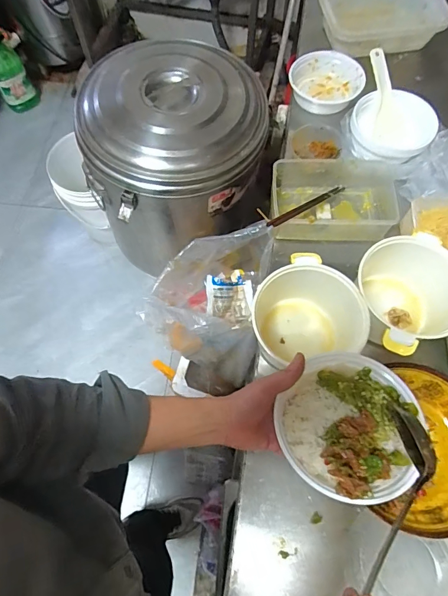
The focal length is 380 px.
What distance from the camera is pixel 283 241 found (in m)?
0.77

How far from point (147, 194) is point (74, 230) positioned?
100.9 centimetres

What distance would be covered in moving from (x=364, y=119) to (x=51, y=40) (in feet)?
5.84

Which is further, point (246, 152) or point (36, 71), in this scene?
point (36, 71)

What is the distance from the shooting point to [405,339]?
1.904ft

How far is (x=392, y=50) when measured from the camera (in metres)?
0.98

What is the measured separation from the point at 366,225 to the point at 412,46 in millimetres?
599

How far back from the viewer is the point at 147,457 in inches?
52.23

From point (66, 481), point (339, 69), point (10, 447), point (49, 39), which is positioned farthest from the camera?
point (49, 39)

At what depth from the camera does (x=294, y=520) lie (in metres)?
0.59

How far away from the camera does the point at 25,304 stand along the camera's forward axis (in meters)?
1.53

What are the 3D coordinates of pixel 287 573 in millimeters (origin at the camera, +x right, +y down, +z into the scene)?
(90, 396, 560)

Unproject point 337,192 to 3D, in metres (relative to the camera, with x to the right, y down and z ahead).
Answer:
(0.239, -0.226, 0.827)

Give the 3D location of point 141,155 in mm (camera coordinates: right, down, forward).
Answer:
(-167, -286, 755)

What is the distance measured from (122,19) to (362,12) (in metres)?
1.56

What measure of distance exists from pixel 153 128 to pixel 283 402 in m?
0.59

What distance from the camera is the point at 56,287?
1.54m

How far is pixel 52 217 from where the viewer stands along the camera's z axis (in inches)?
67.37

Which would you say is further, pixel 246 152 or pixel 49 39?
pixel 49 39

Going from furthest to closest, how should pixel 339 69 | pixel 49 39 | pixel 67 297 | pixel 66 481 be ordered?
pixel 49 39
pixel 67 297
pixel 339 69
pixel 66 481

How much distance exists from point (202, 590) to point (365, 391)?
3.466 ft

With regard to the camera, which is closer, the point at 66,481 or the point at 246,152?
the point at 66,481

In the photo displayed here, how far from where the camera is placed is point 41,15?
5.775 ft
